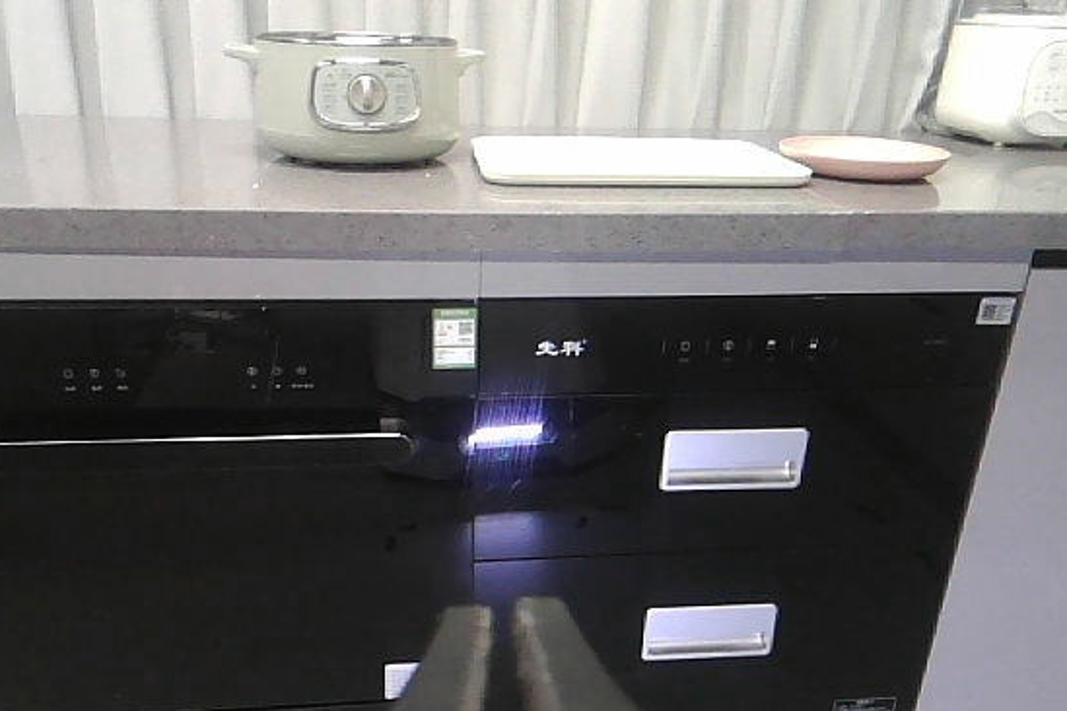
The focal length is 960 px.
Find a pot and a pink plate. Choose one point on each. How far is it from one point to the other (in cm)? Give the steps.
Pot: at (368, 98), depth ≈ 104.3 cm
Pink plate: at (821, 160), depth ≈ 112.3 cm
Offset across the image ≈ 51.8 cm
Depth offset = 112.3 - 104.3 = 8.0 cm
Distance = √(offset across the image² + depth offset²) = √(51.8² + 8.0²) = 52.4 cm
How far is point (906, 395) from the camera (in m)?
1.059
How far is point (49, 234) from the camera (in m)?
0.891
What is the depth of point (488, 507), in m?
1.050
